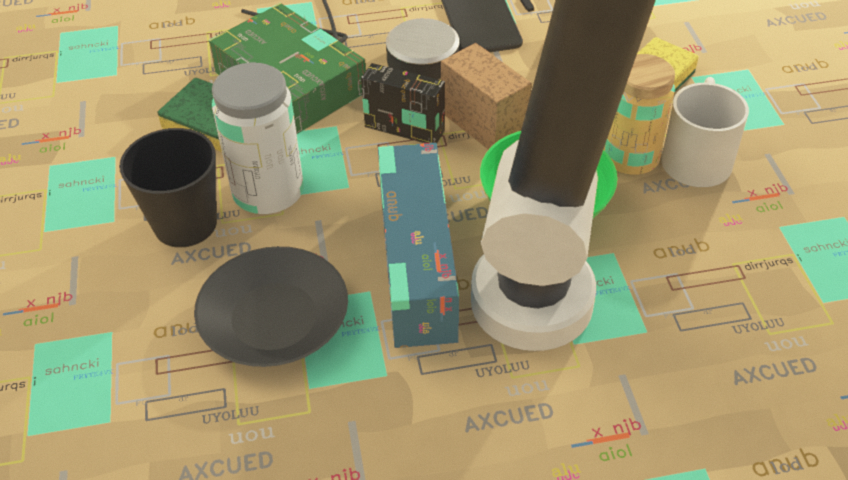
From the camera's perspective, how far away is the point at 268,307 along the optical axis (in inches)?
37.52

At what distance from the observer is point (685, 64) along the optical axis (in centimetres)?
115.3

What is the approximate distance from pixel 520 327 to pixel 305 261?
8.65 inches

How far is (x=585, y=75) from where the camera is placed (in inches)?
27.90

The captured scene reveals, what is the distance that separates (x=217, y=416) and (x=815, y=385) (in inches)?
20.53

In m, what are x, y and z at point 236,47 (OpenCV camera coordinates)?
(-0.212, -0.217, 1.149)

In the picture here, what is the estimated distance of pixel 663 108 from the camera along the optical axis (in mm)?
1002

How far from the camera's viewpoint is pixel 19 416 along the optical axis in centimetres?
88.2

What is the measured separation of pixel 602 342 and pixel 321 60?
0.45 metres

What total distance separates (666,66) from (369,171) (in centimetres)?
32.2

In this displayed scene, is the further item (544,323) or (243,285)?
(243,285)

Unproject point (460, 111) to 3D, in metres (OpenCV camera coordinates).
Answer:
(0.040, -0.140, 1.106)

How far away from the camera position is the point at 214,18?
1269mm

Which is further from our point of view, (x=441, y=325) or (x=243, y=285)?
(x=243, y=285)

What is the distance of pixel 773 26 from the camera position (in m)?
1.24

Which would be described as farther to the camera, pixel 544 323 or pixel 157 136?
pixel 157 136

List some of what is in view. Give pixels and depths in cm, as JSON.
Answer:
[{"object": "box", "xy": [484, 95], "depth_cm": 105.2}]

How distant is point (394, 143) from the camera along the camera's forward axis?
43.65 inches
